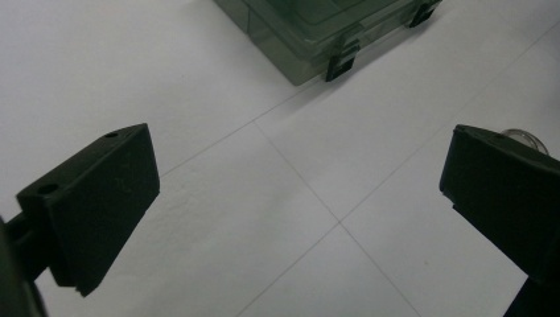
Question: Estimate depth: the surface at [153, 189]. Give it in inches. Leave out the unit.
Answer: 3.5

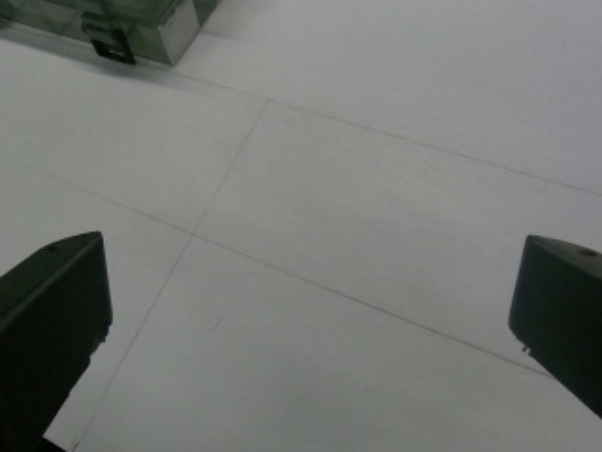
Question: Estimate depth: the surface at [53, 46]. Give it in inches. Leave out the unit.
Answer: 10.5

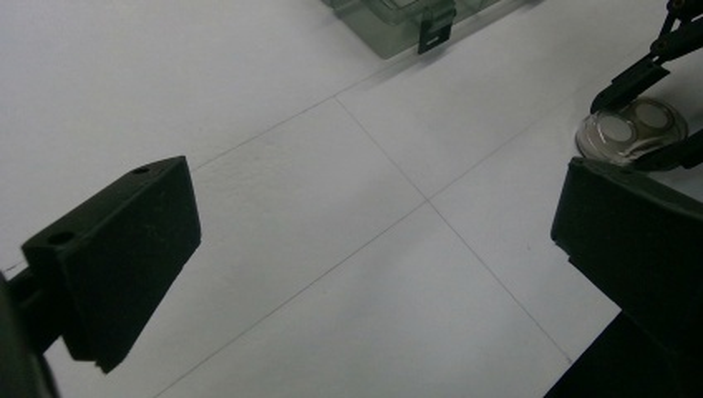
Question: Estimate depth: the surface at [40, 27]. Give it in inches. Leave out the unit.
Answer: 9.5

